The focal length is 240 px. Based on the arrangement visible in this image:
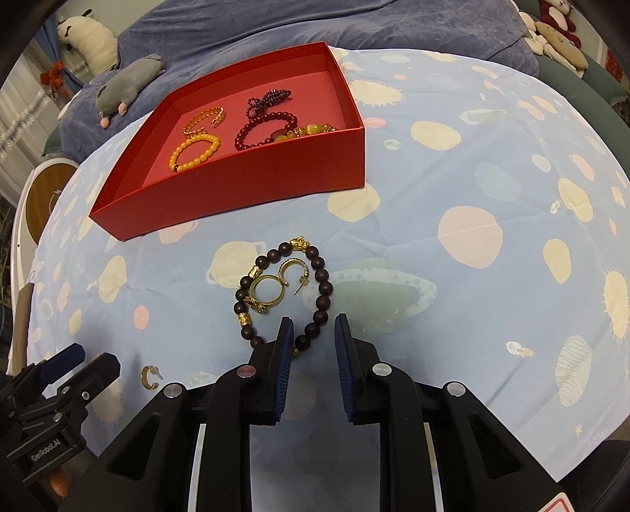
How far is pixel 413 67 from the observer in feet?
0.806

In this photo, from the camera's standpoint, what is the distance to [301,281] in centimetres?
14.1

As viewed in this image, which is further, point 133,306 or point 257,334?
point 133,306

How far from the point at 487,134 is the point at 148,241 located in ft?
1.094

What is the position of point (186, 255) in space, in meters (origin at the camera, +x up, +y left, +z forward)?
(0.008, 0.099, 0.166)

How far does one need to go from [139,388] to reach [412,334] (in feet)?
0.620

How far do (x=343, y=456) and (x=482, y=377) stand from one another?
8.3cm

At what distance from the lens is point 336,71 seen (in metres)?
0.176

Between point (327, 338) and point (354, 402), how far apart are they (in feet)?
0.191

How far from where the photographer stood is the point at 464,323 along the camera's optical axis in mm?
113

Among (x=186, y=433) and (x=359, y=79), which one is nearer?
(x=186, y=433)

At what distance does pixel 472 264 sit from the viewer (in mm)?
125

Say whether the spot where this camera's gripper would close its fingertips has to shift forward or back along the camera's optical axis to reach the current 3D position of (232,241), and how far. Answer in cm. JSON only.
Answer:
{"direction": "forward", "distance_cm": 3.3}

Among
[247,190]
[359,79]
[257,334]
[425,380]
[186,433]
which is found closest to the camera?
[186,433]

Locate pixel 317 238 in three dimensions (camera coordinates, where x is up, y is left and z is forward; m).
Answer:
(0.016, -0.001, 0.151)

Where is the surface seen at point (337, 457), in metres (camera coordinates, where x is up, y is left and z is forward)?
(-0.099, -0.011, 0.096)

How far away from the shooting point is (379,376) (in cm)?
7.4

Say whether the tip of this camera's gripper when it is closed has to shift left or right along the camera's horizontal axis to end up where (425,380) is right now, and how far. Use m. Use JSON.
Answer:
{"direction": "right", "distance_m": 0.054}

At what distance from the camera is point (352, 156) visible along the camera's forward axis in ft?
0.441

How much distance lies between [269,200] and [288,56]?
9.49 inches

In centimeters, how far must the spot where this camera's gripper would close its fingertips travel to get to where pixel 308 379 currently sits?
2.6

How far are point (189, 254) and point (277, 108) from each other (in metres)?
0.188

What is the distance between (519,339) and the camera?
0.100m

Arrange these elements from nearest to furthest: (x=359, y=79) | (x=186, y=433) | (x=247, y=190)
(x=186, y=433) → (x=247, y=190) → (x=359, y=79)

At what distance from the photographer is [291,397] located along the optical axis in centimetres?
11.4

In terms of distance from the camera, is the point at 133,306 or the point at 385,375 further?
the point at 133,306

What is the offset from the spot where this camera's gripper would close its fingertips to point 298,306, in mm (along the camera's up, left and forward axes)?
(13, 11, 6)
